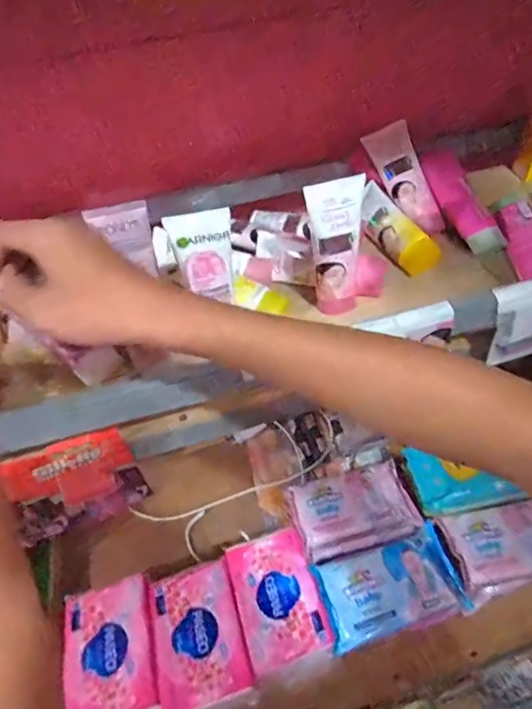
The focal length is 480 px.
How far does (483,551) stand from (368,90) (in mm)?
615

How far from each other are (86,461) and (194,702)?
35.0cm

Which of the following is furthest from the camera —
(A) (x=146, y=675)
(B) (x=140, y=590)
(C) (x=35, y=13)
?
(B) (x=140, y=590)

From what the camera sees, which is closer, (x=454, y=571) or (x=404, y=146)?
(x=404, y=146)

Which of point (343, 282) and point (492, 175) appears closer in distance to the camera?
point (343, 282)

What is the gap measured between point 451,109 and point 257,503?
709mm

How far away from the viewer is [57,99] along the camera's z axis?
0.59 meters

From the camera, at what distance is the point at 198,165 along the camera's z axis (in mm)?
687

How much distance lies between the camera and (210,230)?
1.407 ft

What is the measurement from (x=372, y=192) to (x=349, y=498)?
0.44 meters

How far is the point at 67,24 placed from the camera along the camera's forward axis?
541mm

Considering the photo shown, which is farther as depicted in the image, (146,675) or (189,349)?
(146,675)

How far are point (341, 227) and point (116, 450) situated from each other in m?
0.30

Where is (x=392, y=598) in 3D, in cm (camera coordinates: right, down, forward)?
(16.1, 30.8, 63.5)

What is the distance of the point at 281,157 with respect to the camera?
0.67 metres

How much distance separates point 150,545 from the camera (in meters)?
0.85

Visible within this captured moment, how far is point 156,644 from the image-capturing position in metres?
0.64

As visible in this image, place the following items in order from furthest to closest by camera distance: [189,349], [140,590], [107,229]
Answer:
[140,590] → [107,229] → [189,349]

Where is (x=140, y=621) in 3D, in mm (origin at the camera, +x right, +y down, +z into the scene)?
(-162, 341, 650)

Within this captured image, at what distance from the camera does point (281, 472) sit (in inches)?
34.15

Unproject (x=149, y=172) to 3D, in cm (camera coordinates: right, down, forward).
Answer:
(-16.9, -26.5, 68.1)

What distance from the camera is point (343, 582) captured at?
2.120 feet

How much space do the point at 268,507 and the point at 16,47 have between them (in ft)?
2.43
